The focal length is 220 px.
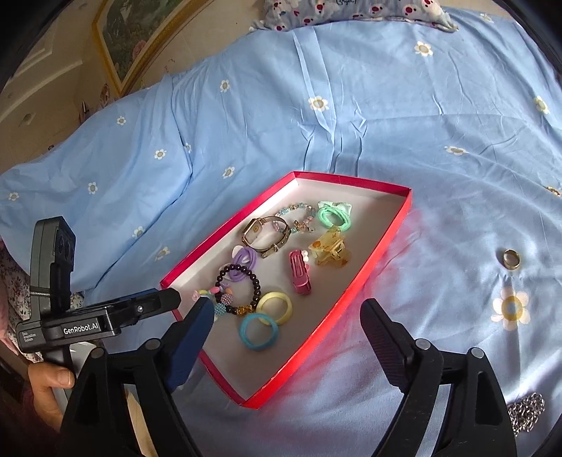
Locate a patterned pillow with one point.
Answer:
(351, 10)

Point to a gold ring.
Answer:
(511, 258)

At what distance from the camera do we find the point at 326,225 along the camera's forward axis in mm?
261

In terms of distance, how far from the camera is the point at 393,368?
6.6 centimetres

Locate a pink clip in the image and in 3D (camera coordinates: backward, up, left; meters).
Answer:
[300, 272], at (-0.215, -0.032, -0.015)

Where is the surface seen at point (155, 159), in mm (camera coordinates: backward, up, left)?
(-683, 318, 502)

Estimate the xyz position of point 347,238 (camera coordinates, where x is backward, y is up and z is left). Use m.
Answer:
(-0.244, 0.003, -0.072)

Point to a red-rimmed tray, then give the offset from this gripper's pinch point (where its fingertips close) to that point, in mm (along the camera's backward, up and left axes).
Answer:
(372, 259), offset (-54, 20, -77)

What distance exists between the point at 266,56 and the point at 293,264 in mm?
569

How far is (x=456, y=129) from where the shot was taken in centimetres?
28.9

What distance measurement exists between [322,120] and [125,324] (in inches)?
20.22

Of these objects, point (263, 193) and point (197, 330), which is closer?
point (197, 330)

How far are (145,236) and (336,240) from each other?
23.17 inches

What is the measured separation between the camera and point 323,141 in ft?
1.526

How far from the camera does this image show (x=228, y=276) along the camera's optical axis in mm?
257

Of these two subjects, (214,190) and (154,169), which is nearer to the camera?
(214,190)

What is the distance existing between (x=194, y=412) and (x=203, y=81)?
854 mm

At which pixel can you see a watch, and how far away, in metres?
[263,232], 0.310 metres

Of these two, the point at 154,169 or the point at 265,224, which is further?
the point at 154,169

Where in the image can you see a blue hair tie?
[257,333]

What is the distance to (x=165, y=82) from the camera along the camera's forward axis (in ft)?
2.252

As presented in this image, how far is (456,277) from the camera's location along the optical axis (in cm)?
15.0

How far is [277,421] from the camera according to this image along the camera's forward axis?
0.118 meters
